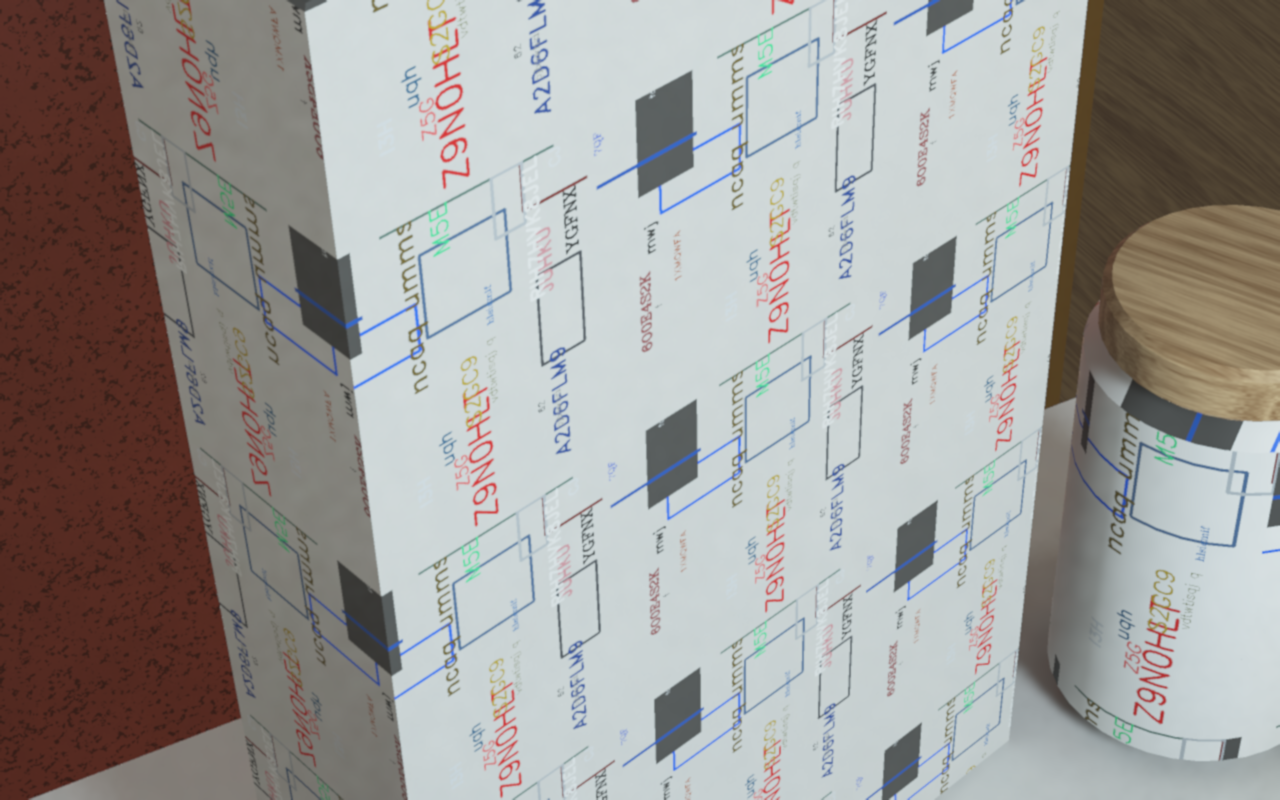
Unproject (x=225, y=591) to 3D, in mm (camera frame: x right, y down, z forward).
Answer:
(-81, 37, 483)

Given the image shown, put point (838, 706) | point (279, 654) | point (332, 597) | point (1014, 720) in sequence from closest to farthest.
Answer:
point (332, 597) < point (279, 654) < point (838, 706) < point (1014, 720)

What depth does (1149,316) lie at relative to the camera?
562mm

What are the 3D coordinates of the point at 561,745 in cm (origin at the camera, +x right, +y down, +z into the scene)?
(-1.6, 6.8, 49.0)

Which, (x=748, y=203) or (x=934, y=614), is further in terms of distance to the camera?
(x=934, y=614)

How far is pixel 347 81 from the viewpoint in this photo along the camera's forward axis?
36.4 cm

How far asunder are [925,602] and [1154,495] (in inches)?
2.33

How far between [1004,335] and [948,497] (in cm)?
4.1

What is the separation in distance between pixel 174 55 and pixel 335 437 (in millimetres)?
68

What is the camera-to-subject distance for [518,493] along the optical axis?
440 mm

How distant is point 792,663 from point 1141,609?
4.16 inches

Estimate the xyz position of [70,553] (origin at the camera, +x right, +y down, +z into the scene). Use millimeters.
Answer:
(-205, 55, 892)

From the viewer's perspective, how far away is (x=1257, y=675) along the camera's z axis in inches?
23.77

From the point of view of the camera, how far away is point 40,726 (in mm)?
934

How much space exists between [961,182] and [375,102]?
0.162 m

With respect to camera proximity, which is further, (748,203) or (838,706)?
(838,706)

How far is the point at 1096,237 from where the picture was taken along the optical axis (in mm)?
2325

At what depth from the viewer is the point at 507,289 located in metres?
0.412

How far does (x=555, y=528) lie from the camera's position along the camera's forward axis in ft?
1.487

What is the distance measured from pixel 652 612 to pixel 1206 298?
162 mm

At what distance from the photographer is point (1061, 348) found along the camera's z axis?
165.7 cm

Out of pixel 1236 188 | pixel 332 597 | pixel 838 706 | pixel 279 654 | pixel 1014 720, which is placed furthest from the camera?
pixel 1236 188
